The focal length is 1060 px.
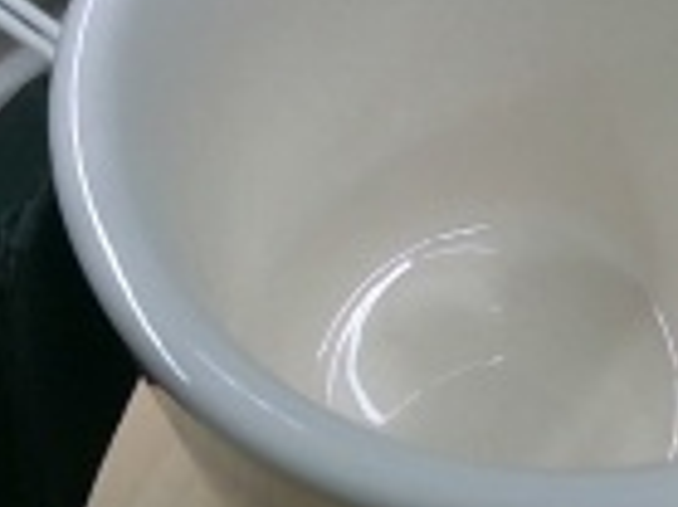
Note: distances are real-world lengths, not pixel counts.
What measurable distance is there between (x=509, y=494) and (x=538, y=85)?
2.74 inches

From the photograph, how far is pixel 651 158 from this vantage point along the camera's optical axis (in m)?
0.12

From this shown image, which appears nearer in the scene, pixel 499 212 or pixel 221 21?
pixel 221 21

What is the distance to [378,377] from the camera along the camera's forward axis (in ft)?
0.44

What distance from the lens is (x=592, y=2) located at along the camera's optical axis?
0.11 meters

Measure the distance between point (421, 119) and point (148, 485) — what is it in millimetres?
164

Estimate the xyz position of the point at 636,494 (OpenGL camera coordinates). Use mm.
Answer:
(17, -14, -61)

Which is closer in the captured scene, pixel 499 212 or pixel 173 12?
pixel 173 12

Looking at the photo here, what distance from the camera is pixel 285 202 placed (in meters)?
0.12

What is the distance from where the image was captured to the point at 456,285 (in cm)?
13.8

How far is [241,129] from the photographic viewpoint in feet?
0.35

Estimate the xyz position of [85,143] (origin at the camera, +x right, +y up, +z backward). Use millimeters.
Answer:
(-18, 8, -78)

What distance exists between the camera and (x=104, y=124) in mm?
80

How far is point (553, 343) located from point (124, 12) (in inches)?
2.78

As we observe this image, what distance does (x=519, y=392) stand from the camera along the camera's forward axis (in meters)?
0.13

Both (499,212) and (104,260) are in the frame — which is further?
(499,212)

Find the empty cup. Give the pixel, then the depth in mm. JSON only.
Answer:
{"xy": [563, 207], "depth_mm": 134}

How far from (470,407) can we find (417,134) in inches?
1.33
